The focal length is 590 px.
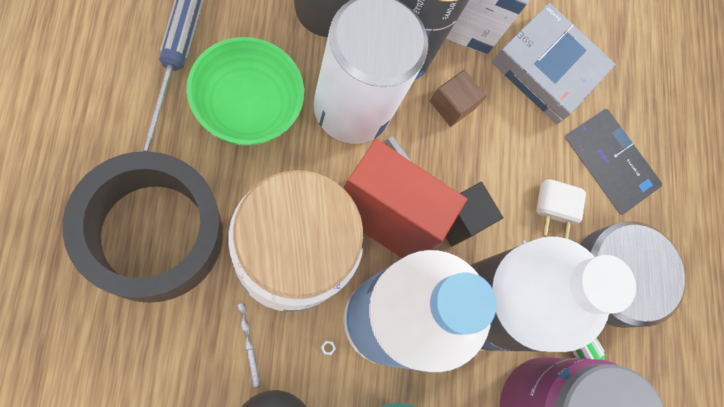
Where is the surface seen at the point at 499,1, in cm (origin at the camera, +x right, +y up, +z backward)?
(10.7, 15.8, -46.3)

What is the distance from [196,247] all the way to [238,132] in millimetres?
110

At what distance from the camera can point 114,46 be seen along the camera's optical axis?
1.575 ft

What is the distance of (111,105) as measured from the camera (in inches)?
18.45

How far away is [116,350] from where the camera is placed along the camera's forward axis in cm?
42.8

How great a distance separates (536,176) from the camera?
51.7 cm

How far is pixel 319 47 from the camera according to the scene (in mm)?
510

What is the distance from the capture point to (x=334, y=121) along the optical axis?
1.501 feet

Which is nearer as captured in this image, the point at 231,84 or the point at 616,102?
the point at 231,84

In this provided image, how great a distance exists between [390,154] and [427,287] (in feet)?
0.375

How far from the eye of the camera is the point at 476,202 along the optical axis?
1.473 feet

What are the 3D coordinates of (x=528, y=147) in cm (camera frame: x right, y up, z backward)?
(14.6, 4.9, -52.2)

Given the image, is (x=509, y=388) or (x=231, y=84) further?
(x=231, y=84)

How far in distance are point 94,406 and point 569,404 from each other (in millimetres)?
321

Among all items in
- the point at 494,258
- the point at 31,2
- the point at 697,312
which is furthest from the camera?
the point at 697,312

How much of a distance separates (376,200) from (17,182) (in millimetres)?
272

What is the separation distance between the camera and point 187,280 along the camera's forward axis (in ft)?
1.316
